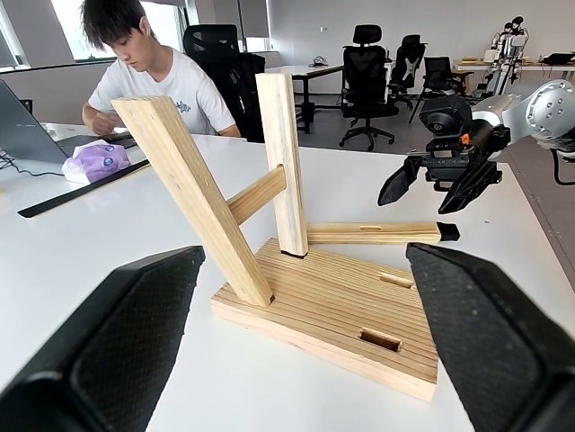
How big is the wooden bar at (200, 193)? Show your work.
Actual size ~ 21.0 cm
Endpoints: (139, 98), (270, 301)
Apparent size = sqrt((270 - 139)**2 + (301 - 98)**2) = 242 px
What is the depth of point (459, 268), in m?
0.068
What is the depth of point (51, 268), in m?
0.397
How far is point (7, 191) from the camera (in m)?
0.633
